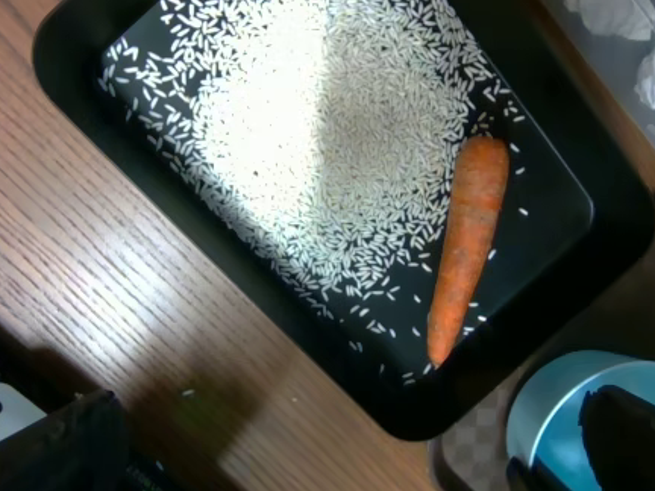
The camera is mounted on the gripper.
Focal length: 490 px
1. What's the depth of point (x=320, y=159) in this frame?
26.5 centimetres
2. Does the gap between the lens and point (x=420, y=49) exceed 50 centimetres?
no
3. 50 centimetres — is point (x=484, y=187) closer than that to the camera?
yes
4. How far away from the viewer does point (x=510, y=262) sit?
28.7 centimetres
5. Taking depth into account, what's the distance between point (x=320, y=159) and point (x=316, y=125)?
1.8 centimetres
6. From this vantage point, how far off is point (x=316, y=125)?
26.1 centimetres
